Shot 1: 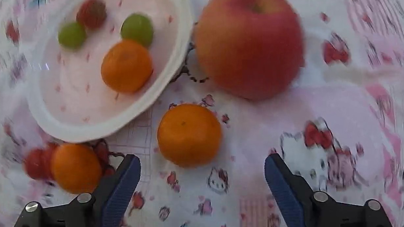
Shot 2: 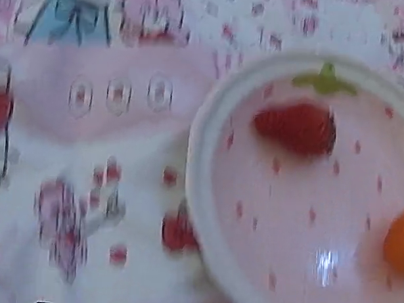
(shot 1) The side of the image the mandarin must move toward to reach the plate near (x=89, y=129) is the left.
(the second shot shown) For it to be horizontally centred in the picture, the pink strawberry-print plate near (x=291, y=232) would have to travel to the left.
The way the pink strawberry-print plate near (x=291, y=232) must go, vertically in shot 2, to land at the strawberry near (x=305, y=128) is up.
